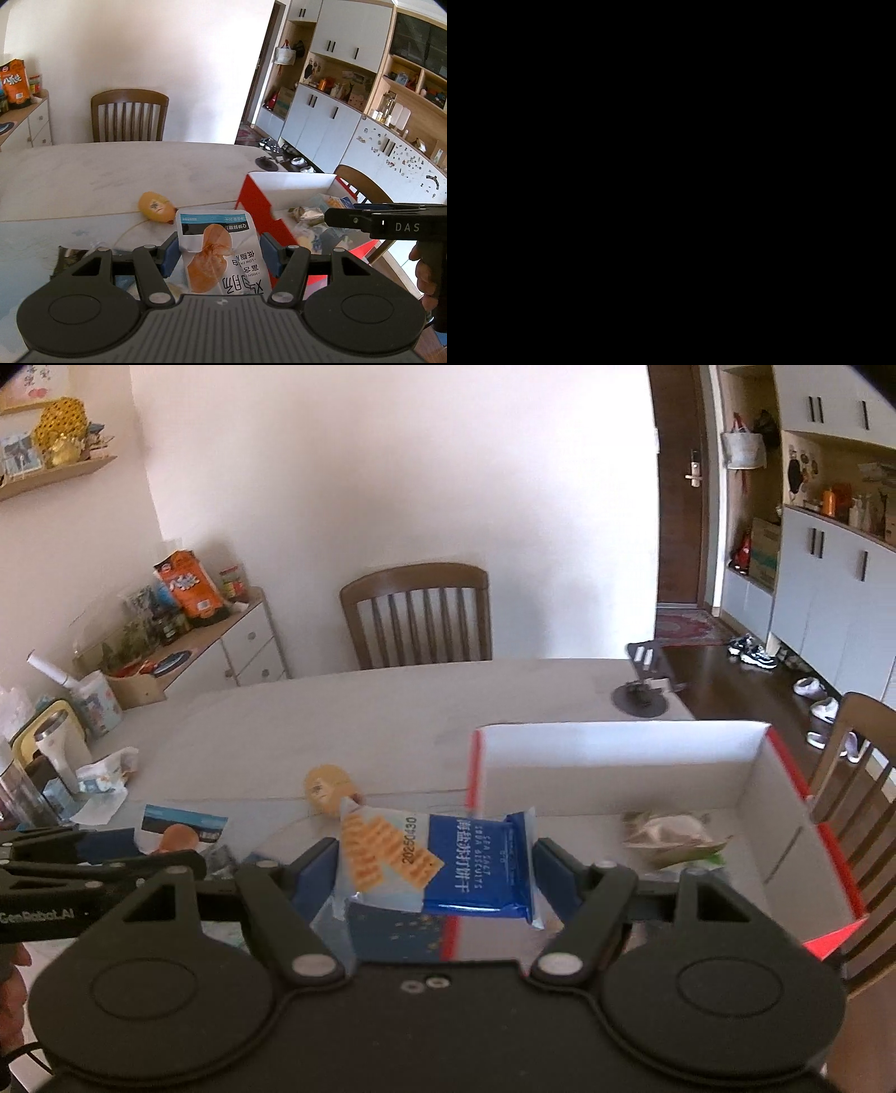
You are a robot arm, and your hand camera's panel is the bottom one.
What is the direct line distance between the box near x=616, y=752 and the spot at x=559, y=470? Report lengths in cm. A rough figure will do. 103 cm
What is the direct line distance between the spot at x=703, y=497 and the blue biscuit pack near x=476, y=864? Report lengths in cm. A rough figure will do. 328 cm
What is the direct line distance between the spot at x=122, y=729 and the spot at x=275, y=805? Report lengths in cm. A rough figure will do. 56 cm
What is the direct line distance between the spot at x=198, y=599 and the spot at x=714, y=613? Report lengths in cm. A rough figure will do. 318 cm
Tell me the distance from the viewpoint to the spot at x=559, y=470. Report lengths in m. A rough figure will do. 0.96 m
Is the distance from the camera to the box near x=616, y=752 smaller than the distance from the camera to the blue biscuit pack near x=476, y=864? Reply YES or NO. NO
